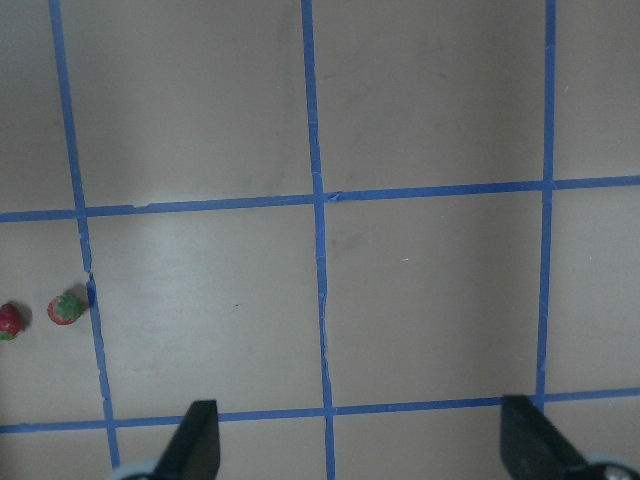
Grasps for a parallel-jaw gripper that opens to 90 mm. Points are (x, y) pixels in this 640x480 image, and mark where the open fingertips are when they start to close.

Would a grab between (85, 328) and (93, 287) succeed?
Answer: No

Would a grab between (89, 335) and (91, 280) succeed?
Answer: No

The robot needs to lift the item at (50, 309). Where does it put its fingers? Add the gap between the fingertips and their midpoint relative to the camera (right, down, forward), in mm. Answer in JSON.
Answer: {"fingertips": [[56, 285], [85, 325]], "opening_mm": 51, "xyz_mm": [-261, 67, 483]}

